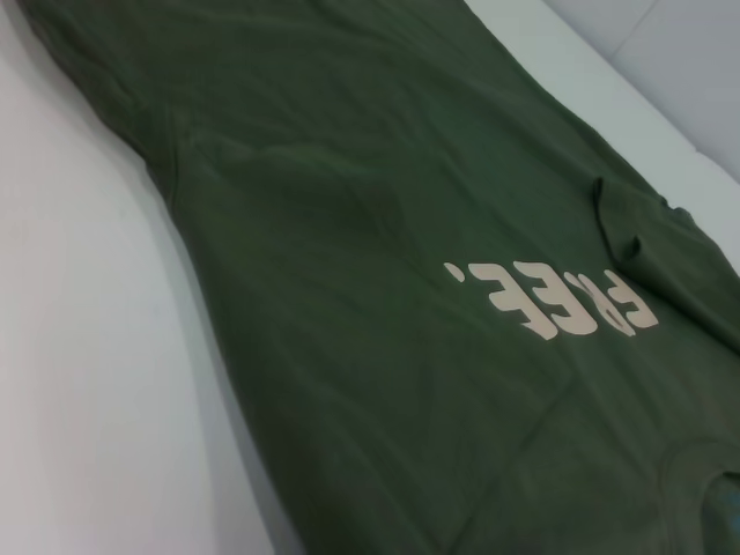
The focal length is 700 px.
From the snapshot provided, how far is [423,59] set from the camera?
572mm

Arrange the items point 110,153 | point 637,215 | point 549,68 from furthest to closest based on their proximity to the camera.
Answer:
point 549,68 > point 637,215 > point 110,153

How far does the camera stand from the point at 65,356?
0.696ft

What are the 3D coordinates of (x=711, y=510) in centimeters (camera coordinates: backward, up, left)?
(-32.1, -10.3, -15.8)

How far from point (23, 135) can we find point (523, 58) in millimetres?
602

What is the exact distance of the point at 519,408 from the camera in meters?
0.302

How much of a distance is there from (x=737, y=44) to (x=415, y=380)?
0.821 meters

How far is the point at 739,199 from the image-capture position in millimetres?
813

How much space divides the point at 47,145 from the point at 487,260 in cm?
22.3

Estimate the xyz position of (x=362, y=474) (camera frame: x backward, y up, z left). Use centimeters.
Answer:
(-22.9, -6.3, 0.0)

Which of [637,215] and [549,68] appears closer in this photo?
[637,215]

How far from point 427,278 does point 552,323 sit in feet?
0.259

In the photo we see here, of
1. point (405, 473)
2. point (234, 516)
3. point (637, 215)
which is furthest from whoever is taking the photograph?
point (637, 215)

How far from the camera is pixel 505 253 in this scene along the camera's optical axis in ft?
1.321

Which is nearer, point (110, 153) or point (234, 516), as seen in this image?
point (234, 516)

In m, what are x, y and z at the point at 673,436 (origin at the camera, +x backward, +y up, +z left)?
(-0.353, -0.077, -0.154)

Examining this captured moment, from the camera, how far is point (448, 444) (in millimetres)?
262

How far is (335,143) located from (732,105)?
2.309ft

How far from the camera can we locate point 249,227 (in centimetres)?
29.3

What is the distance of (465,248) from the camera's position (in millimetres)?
382

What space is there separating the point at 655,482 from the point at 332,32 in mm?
368

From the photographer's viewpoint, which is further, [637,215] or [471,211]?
[637,215]

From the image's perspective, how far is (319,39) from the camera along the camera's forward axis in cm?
49.2
